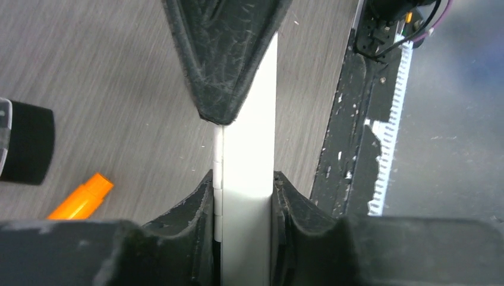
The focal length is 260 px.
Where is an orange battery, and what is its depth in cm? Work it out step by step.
Location: (80, 199)
Opposite edges: (72, 193), (92, 213)
Apparent size = sqrt((92 - 72)^2 + (213 - 193)^2) = 28 px
Physical size: about 3.1 cm
Distance = focal length * physical size / apparent size = 260 * 3.1 / 28 = 28.8 cm
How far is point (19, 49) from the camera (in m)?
0.31
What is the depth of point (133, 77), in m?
0.34
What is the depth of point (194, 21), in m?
0.09
